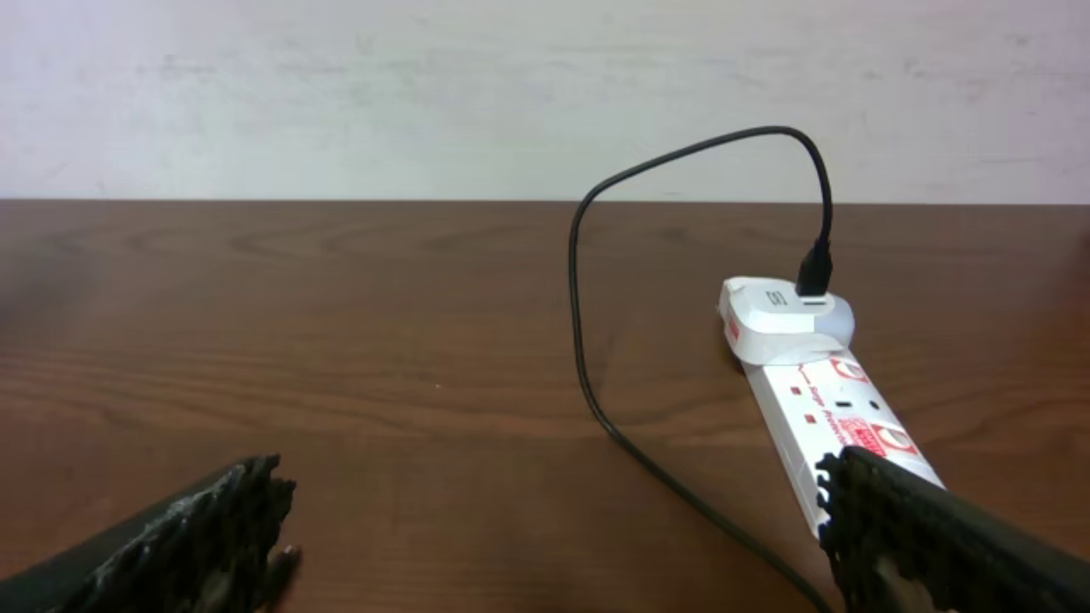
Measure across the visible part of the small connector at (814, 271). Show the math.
True span ≈ 3.4 cm
Edge pixels: (809, 294), (823, 240)
Span in pixels = sqrt((823 - 809)^2 + (294 - 240)^2) = 56 px
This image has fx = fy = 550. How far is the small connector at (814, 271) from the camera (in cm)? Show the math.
Depth = focal length * true span / span in pixels = 550 * 3.4 / 56 = 33.4 cm
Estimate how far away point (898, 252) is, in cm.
48.8
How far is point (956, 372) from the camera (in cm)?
35.9
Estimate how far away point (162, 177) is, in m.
0.61
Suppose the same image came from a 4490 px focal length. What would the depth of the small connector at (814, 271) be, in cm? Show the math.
Depth = focal length * true span / span in pixels = 4490 * 3.4 / 56 = 272.6 cm
